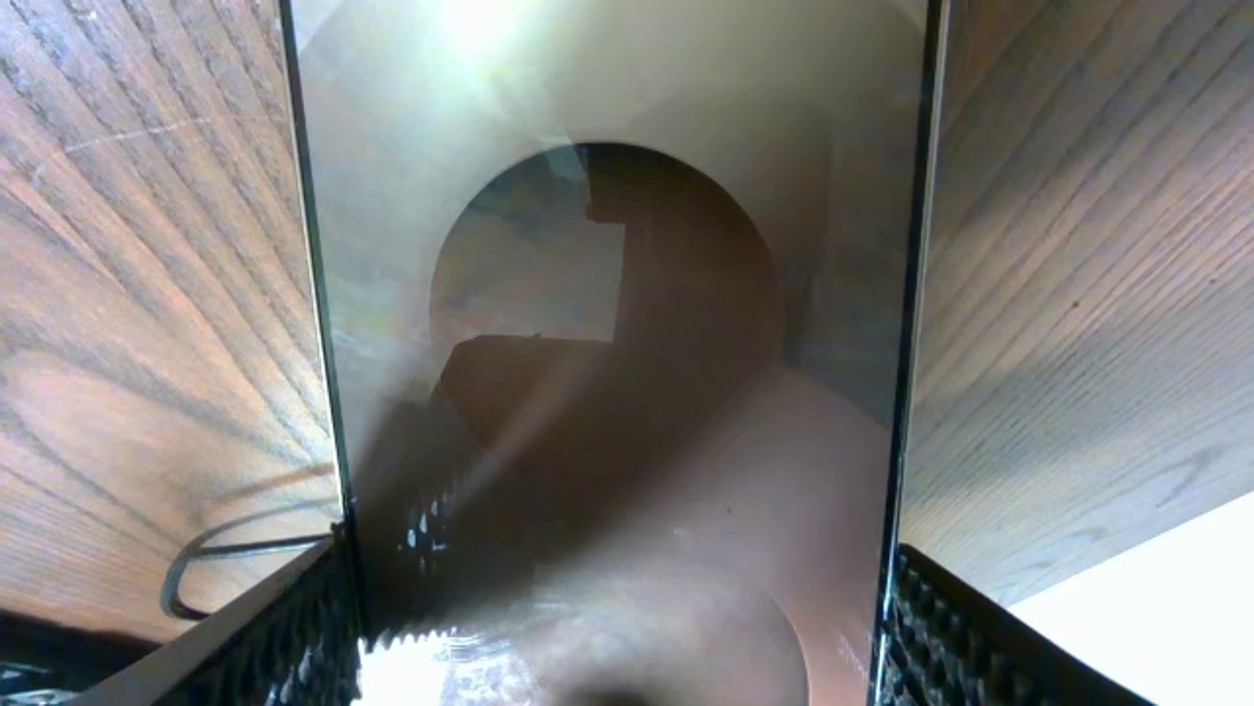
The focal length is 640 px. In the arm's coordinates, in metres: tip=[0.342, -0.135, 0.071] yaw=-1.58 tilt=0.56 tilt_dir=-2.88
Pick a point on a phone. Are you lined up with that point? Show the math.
Phone: at (616, 177)
Going straight down, the gripper lands at: (626, 579)
Gap right in the image ≈ 0.005 m
Gap up in the image ≈ 0.043 m
Image right, in the arm's axes = (cos(yaw), sin(yaw)) = (cos(-1.58), sin(-1.58)) = (-0.009, -1.000)
Image up, in the arm's axes = (-sin(yaw), cos(yaw)) = (1.000, -0.009)
Move = gap right × image right + gap up × image up = 0.005 × (-0.009, -1.000) + 0.043 × (1.000, -0.009) = (0.043, -0.005) m
Goal = tip + move = (0.342, -0.135) + (0.043, -0.005) = (0.385, -0.140) m
Length of the move = √(0.043² + (-0.005)²) = 0.043 m
Lined up (within 0.02 m)? 0.043 ≥ 0.02, so no
